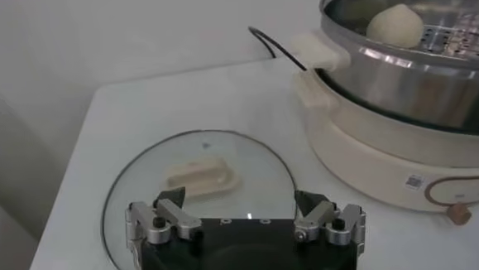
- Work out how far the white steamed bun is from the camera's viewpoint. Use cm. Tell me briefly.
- Depth: 37.8cm.
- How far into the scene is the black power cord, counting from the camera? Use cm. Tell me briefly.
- Around 63.6cm.
